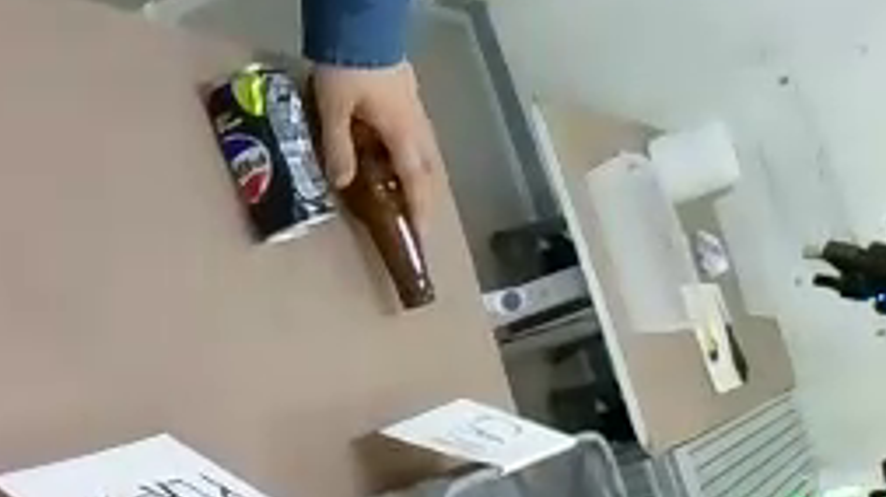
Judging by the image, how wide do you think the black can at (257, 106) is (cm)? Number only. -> 5.5
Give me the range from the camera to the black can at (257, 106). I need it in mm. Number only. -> 815
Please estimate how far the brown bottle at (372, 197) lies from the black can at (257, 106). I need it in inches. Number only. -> 5.8
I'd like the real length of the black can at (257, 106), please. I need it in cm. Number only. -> 11.2
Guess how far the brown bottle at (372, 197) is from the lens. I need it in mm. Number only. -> 932
